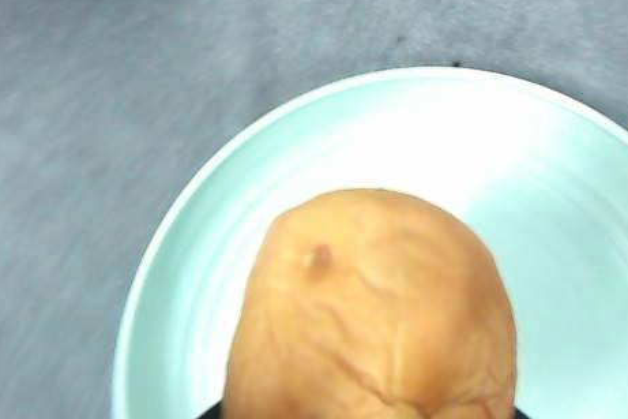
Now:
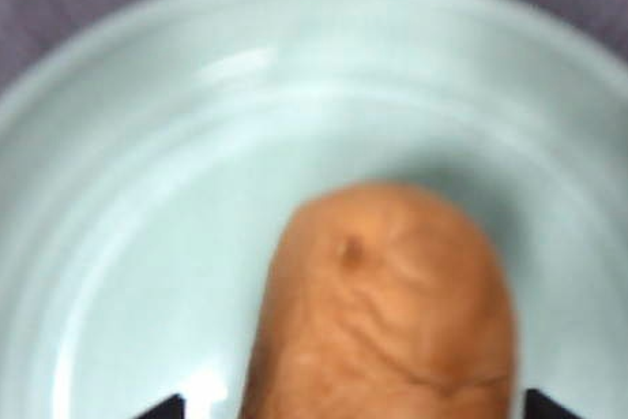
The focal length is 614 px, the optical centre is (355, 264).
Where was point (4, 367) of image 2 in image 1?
[209, 295]
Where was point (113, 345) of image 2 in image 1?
hidden
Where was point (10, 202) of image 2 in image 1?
[237, 185]
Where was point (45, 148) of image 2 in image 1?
[266, 153]
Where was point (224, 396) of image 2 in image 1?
hidden
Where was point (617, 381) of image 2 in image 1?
out of view
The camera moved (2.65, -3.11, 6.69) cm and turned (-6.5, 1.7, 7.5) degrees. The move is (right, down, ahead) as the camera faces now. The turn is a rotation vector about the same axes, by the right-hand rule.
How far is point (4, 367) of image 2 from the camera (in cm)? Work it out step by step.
Match in image 1: (209, 295)
Lens distortion: small
Without the rotation = (209, 295) rotated by (6.5, -1.7, -7.5) degrees = (191, 246)
Shift in x = 191 − 4 = 187 px
Pixels from centre = 191 − 355 = -164 px
Depth = (focal length × move right − pixels from centre × move ahead) ÷ shift = (614 × 2.65 − (-164) × 6.69) ÷ 187 = (1627.1 − (-1097.16)) ÷ 187 = 2724.26 ÷ 187 = 14.6 cm
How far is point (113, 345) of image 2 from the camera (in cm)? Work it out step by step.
Match in image 1: hidden, so can't triangulate
Estimated depth ≈ 15.0 cm
